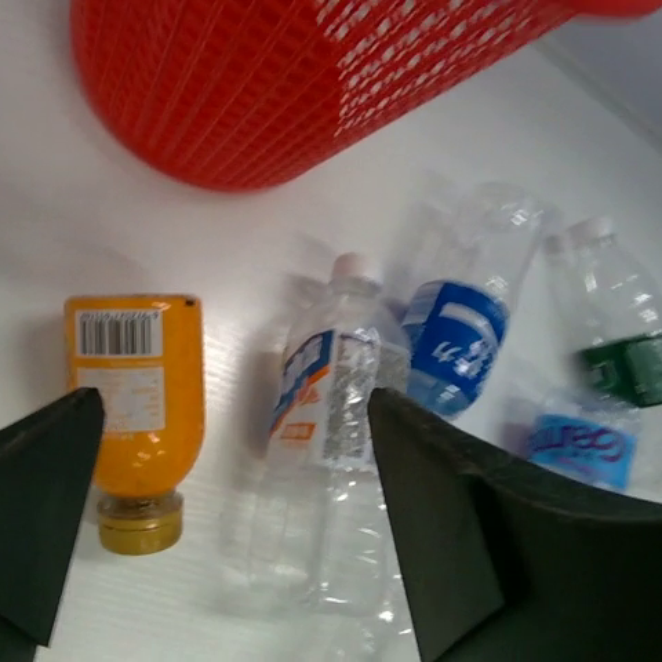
<question>If columns are counted from the image's right edge, is the blue-labelled bottle at (458,316)'s column number minus the white cap at (353,265)'s negative or positive?</question>
<answer>Negative.</answer>
<question>Suppose someone pokes the blue-labelled bottle at (458,316) so it slides right in the picture; does it go away from the centre or toward the centre of the frame?</question>
<answer>Away from the centre.</answer>
